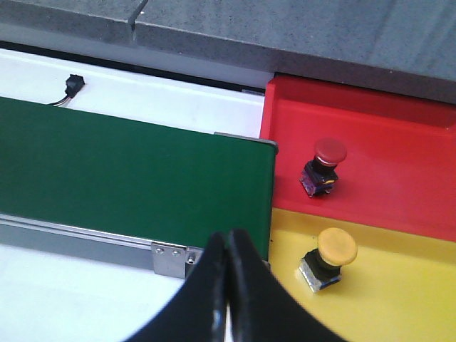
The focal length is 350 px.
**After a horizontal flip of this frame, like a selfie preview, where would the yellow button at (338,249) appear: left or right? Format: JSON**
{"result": "left"}

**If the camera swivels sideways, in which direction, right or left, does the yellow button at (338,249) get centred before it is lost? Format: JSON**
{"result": "right"}

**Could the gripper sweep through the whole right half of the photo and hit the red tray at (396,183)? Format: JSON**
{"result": "yes"}

